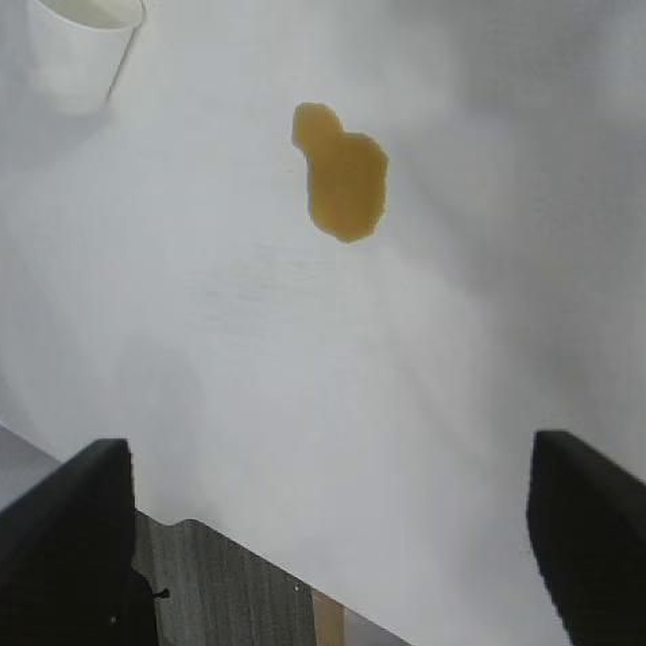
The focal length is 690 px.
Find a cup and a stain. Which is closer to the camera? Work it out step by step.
Cup: pixel (86, 46), depth ≈ 48.9 cm
Stain: pixel (343, 171), depth ≈ 35.4 cm
Comparison: 35.4 < 48.9
Closer: stain
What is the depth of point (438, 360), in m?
0.333
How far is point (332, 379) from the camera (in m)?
0.383
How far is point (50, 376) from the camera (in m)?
0.625
